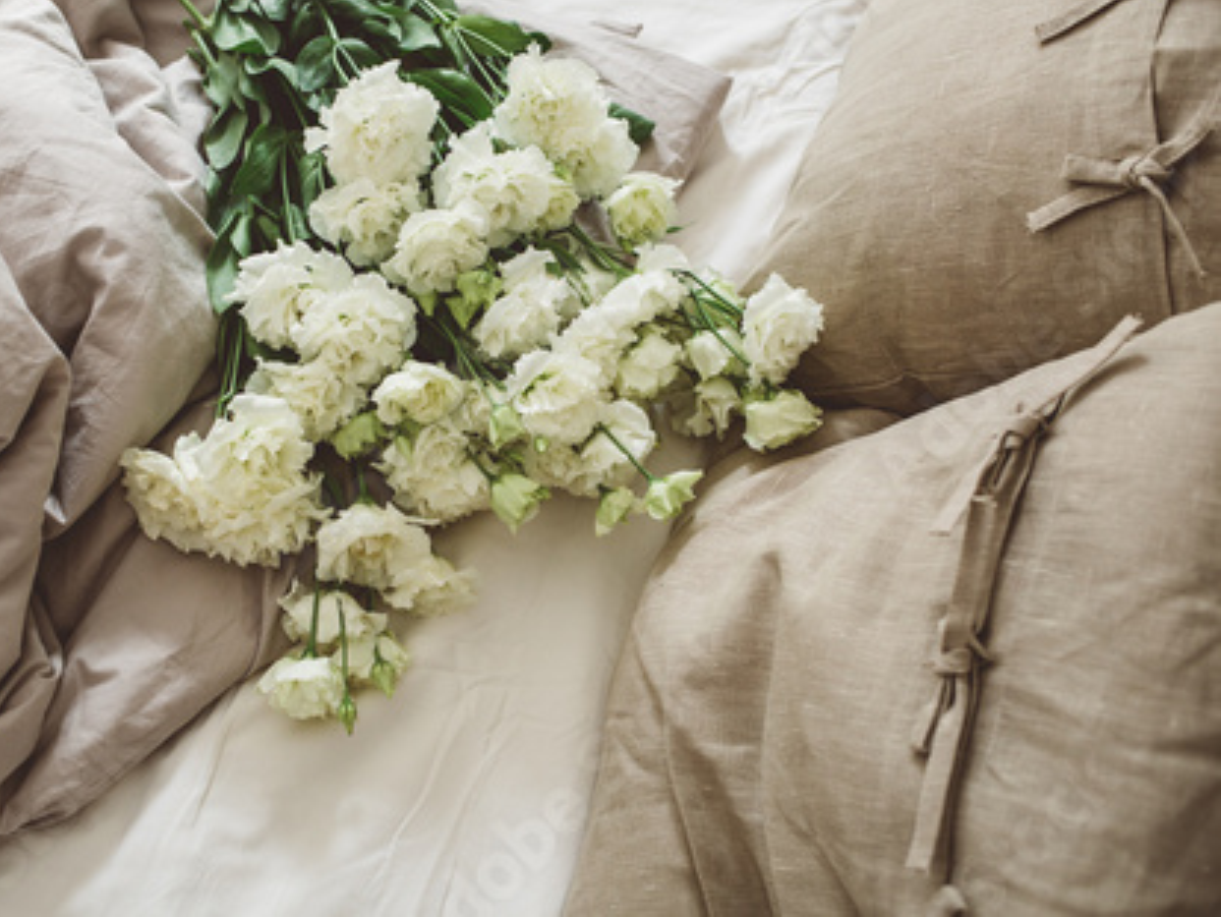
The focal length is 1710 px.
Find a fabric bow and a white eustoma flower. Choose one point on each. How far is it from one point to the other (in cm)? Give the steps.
Fabric bow: pixel (971, 611), depth ≈ 68.0 cm
White eustoma flower: pixel (231, 487), depth ≈ 78.3 cm
Offset in the image plane ≈ 31.2 cm
Depth offset = 78.3 − 68.0 = 10.3 cm
Distance = √(offset in the image plane² + depth offset²) = √(31.2² + 10.3²) = 32.9 cm
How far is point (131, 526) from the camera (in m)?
0.848
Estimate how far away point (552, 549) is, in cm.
86.6
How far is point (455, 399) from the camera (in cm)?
80.7
